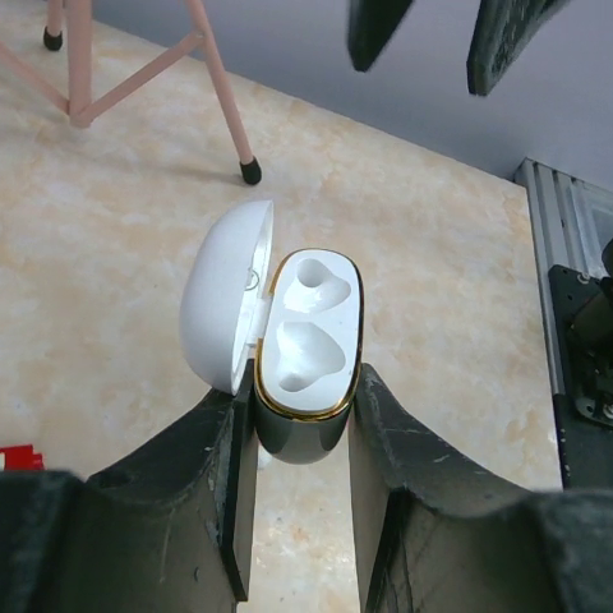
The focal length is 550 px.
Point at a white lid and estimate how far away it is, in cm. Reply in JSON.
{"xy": [222, 305], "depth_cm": 11.1}
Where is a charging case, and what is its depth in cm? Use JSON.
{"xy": [290, 322], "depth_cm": 12.5}
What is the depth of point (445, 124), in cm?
74.9
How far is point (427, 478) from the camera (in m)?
0.080
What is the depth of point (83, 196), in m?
0.491
